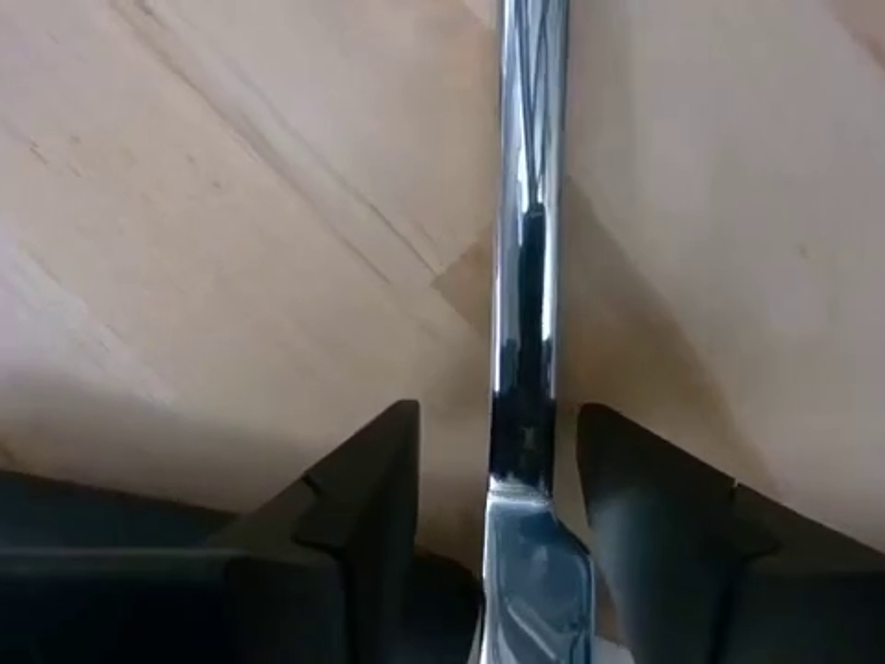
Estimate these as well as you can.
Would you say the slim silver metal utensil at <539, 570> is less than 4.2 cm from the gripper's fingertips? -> yep
